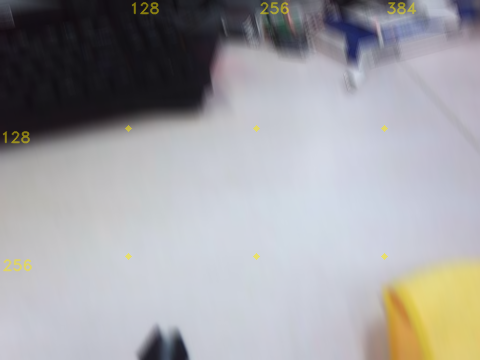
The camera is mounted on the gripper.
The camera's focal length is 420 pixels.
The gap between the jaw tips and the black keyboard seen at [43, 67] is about 0.37 m.
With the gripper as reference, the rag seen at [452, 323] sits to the right.
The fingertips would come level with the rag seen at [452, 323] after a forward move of 0.08 m.
